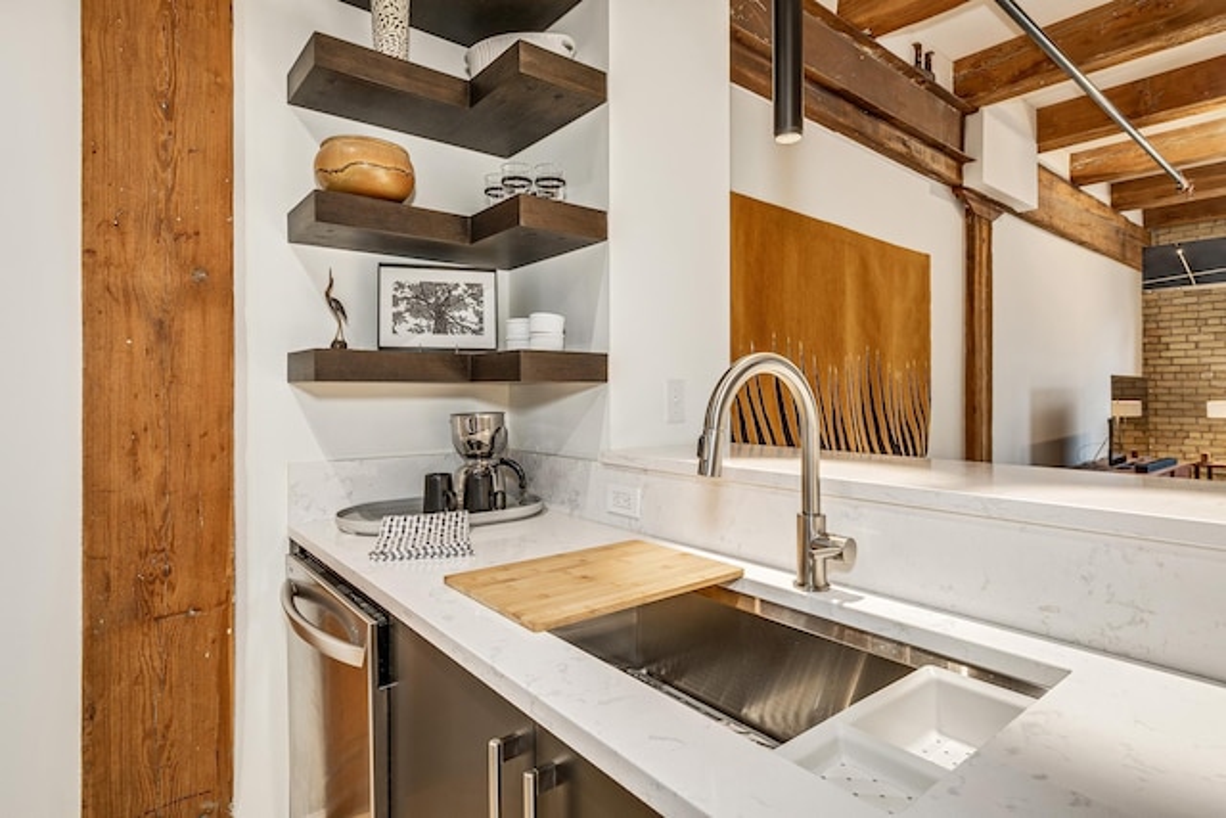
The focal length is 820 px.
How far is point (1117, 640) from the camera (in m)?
0.922
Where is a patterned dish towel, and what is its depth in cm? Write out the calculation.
Position in the image: (424, 537)
Opposite edges: (376, 541), (466, 533)
Span in the image = sqrt((466 - 376)**2 + (541 - 533)**2) = 90 px
True span ~ 14.7 cm
Distance = focal length * true span / span in the image = 820 * 14.7 / 90 = 133.9 cm
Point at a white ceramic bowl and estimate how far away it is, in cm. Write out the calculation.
Position in the image: (508, 41)
Opposite edges: (464, 56), (571, 39)
Span in the image = sqrt((571 - 464)**2 + (56 - 39)**2) = 108 px
True span ~ 21.3 cm
Distance = focal length * true span / span in the image = 820 * 21.3 / 108 = 161.7 cm
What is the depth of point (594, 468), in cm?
158.1
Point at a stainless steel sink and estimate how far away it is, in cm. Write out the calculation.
Position in the image: (757, 659)
Opposite edges: (554, 633), (1044, 690)
Span in the image = sqrt((1044 - 554)**2 + (690 - 633)**2) = 493 px
True span ~ 68.3 cm
Distance = focal length * true span / span in the image = 820 * 68.3 / 493 = 113.6 cm
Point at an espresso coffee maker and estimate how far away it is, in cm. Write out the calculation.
Position in the image: (483, 462)
Opposite edges: (476, 412), (491, 510)
Span in the image = sqrt((491 - 476)**2 + (510 - 412)**2) = 99 px
True span ~ 18.9 cm
Distance = focal length * true span / span in the image = 820 * 18.9 / 99 = 156.5 cm
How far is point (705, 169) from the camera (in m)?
1.753
